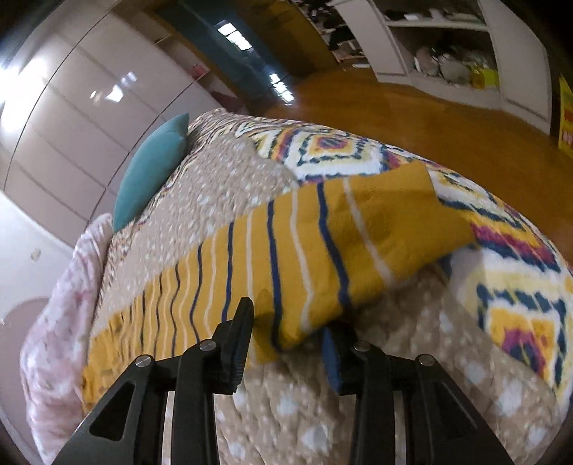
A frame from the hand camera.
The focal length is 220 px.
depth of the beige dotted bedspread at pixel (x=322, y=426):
8.7 centimetres.
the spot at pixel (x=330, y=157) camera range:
19.7 centimetres.
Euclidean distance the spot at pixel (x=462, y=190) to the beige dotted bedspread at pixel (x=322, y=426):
17.6 centimetres.
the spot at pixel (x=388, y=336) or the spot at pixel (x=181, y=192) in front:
The spot at pixel (x=388, y=336).
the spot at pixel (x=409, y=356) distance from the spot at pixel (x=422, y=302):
2.9 centimetres.
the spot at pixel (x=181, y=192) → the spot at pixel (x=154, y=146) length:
31.6 centimetres.
